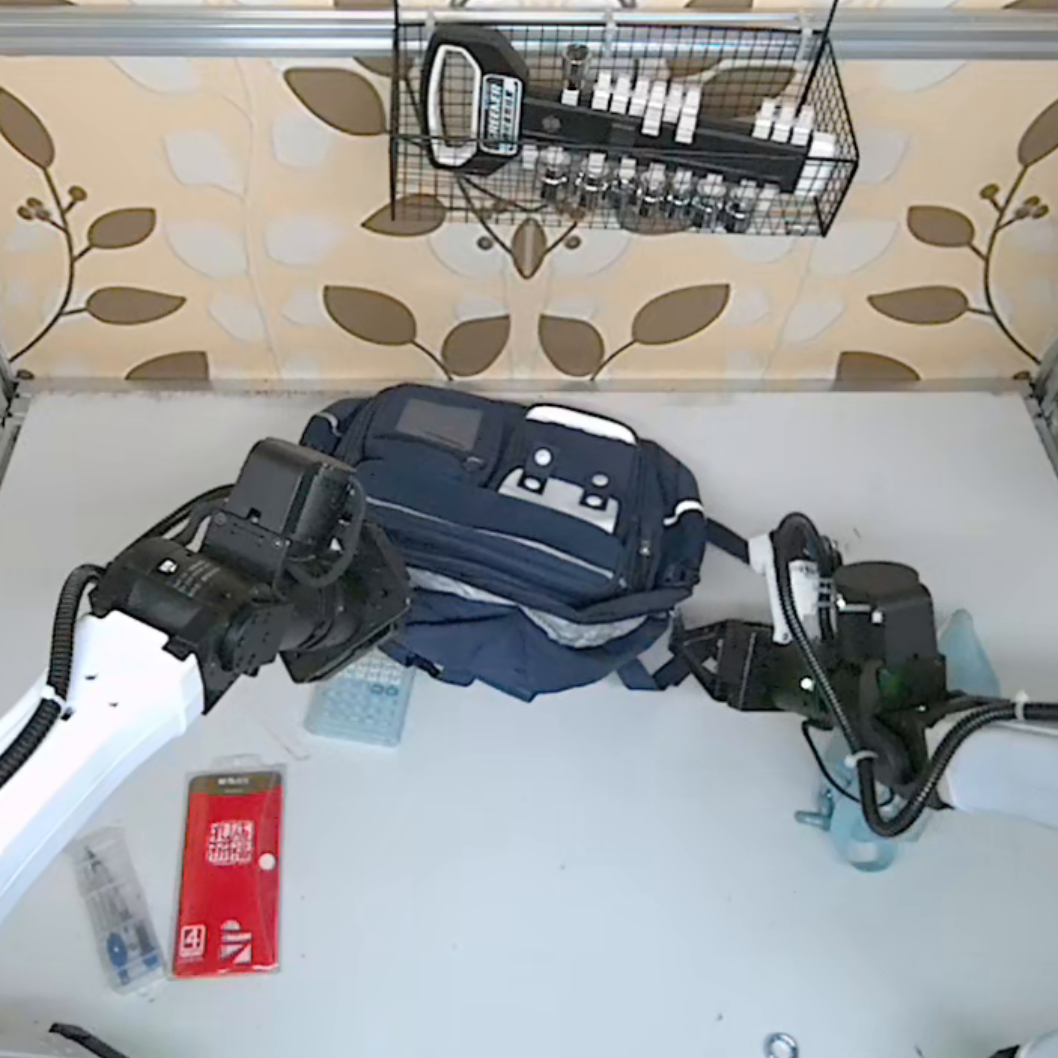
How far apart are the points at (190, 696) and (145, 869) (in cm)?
43.0
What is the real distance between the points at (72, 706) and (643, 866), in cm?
54.8
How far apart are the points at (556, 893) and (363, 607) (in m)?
0.335
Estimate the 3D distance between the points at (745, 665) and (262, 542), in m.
0.408
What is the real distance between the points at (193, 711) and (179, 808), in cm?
42.4
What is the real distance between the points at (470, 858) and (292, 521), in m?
0.416
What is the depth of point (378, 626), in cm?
70.7
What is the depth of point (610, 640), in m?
0.847
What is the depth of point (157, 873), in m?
0.888
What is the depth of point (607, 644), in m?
0.847
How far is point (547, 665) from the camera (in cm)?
81.0
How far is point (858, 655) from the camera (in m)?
0.761
